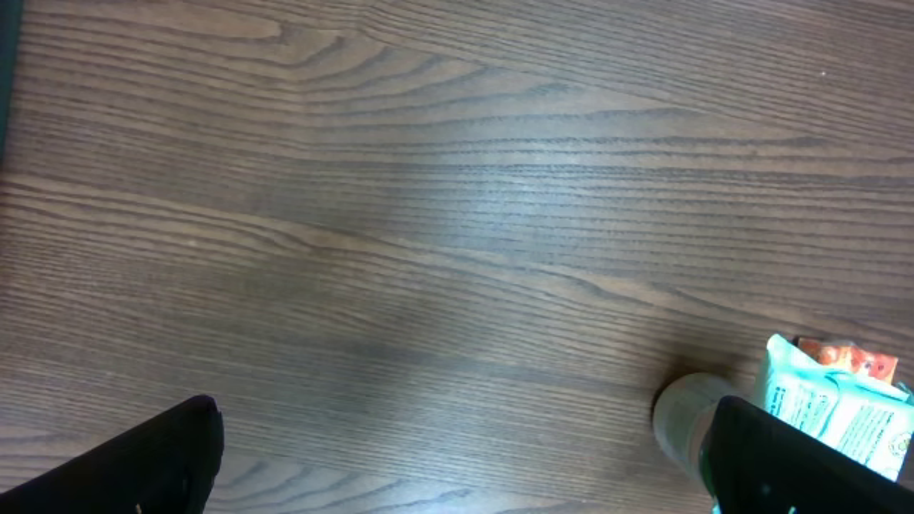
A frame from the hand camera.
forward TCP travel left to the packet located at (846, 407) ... 3.7 in.
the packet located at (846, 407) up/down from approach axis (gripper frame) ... Down 3.4 in.
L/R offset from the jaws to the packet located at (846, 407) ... Right 7.2 in.
